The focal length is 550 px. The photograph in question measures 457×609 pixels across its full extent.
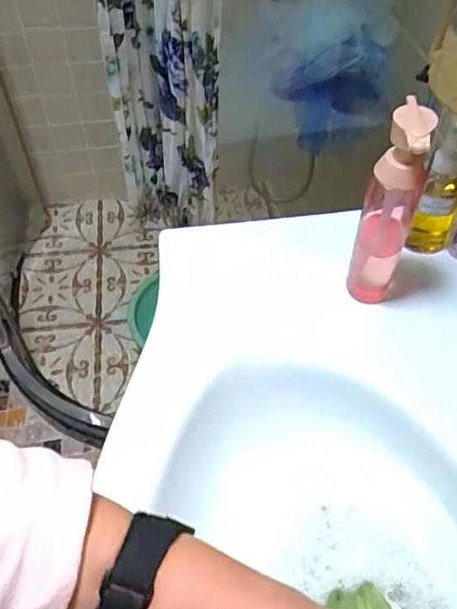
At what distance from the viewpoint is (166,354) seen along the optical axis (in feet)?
2.21

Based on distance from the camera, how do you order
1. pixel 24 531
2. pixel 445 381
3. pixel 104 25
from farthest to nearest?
pixel 445 381, pixel 104 25, pixel 24 531

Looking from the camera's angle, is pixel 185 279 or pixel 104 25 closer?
pixel 104 25

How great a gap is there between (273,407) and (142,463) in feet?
0.49

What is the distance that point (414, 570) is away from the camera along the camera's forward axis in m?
0.56

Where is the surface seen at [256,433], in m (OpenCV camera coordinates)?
(0.029, 0.135, 0.605)

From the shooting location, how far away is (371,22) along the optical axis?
70.4cm

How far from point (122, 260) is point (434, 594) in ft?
5.21

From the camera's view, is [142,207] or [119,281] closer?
[142,207]

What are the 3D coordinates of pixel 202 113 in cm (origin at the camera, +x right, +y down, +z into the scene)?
(-3.2, -23.4, 65.6)

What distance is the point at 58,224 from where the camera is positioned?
2.03 m

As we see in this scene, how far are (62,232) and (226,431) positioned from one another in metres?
1.60

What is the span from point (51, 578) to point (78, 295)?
1.61m

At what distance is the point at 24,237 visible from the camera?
198.0 centimetres

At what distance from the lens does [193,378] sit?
718 mm

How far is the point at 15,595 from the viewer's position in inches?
11.59

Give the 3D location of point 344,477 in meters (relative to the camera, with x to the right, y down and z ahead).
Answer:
(0.121, 0.179, 0.603)

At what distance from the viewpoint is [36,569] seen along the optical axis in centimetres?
29.5

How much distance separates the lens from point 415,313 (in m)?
0.72

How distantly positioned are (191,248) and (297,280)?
0.15m

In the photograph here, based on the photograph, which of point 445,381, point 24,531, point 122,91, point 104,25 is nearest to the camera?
point 24,531

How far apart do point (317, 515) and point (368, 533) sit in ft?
0.17

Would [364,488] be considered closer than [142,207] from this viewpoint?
Yes
